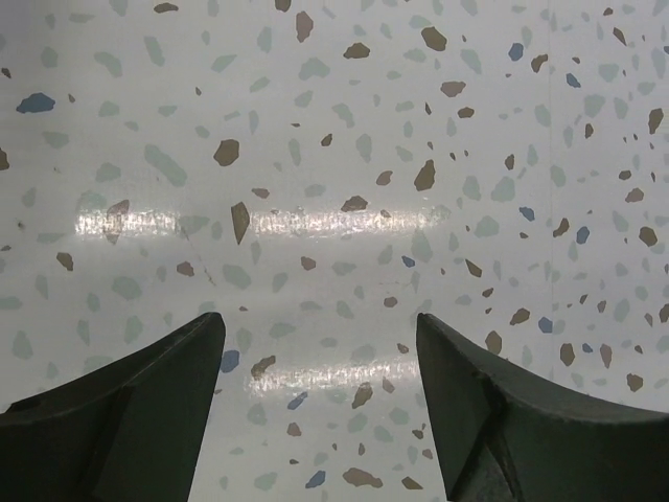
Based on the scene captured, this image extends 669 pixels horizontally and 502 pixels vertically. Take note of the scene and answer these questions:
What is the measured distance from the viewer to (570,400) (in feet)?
0.24

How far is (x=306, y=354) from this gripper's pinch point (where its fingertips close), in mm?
137

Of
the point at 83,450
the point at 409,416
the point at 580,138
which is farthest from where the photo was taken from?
the point at 580,138

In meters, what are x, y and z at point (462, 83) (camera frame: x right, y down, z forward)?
(0.092, -0.129, 0.306)

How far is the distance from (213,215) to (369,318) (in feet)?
0.41

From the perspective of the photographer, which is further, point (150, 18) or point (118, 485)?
point (150, 18)

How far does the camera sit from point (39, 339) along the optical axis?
9.31 inches

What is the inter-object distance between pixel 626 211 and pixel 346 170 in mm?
251

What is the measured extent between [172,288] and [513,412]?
230mm

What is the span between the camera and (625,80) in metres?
0.34

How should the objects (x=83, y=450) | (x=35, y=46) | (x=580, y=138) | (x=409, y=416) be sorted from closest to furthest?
(x=83, y=450)
(x=35, y=46)
(x=409, y=416)
(x=580, y=138)

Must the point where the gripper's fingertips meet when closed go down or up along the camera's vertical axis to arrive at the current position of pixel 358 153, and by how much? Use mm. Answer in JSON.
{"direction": "up", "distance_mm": 95}

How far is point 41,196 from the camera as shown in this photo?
0.24m

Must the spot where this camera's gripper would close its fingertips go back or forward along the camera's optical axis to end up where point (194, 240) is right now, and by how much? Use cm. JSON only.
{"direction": "forward", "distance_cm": 11.0}

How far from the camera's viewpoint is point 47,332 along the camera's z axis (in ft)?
0.78

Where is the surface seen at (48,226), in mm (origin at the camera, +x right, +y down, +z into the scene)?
(-172, -16, 237)

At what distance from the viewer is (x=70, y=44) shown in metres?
0.24

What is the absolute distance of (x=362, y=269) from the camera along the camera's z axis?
0.941 ft

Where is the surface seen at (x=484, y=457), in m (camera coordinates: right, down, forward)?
(0.029, 0.041, 0.082)

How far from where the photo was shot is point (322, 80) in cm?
27.8

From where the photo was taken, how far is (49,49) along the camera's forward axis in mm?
237

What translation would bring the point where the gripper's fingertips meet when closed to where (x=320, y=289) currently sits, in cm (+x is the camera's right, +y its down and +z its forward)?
(-0.6, -0.1, 13.1)

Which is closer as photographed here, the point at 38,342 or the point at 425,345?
the point at 425,345

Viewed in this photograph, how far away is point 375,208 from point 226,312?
124mm

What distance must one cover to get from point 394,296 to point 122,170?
0.20m

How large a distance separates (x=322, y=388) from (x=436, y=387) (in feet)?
0.57

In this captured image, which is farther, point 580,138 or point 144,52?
point 580,138
